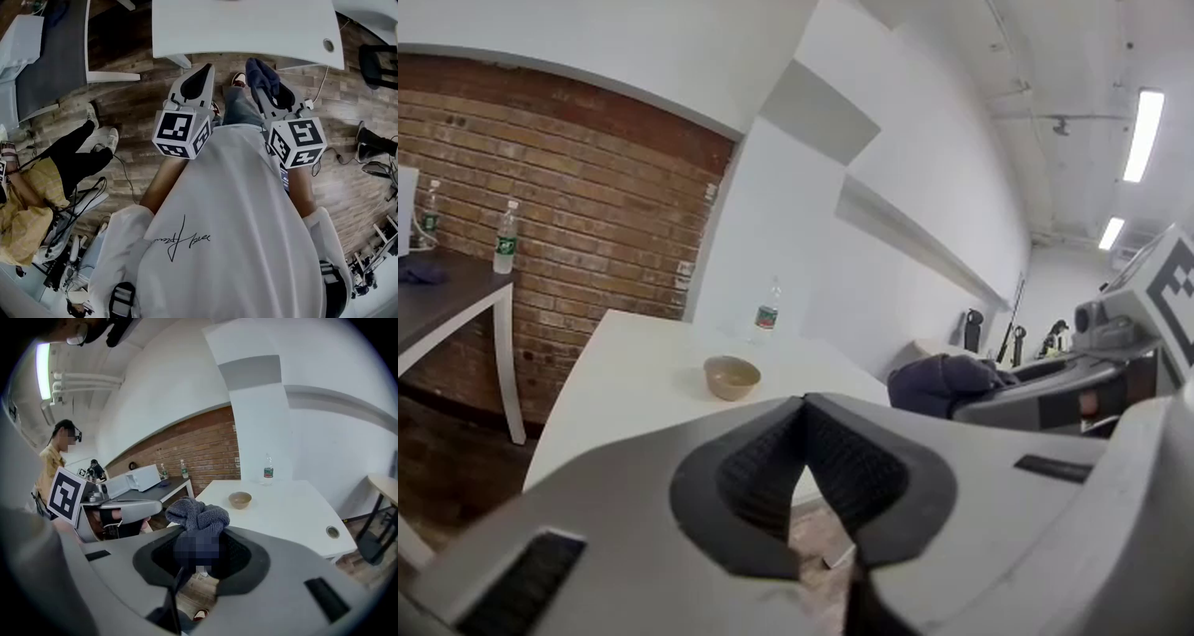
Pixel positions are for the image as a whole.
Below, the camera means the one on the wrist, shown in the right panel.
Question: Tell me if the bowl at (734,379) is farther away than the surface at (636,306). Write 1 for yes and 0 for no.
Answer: 0

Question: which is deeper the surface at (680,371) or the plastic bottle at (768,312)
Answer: plastic bottle at (768,312)

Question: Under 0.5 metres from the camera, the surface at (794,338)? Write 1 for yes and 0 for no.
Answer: 0

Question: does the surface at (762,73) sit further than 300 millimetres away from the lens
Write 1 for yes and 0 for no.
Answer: 1

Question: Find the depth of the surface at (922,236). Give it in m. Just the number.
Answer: 1.361

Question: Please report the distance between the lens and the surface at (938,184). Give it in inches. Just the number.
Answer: 46.0

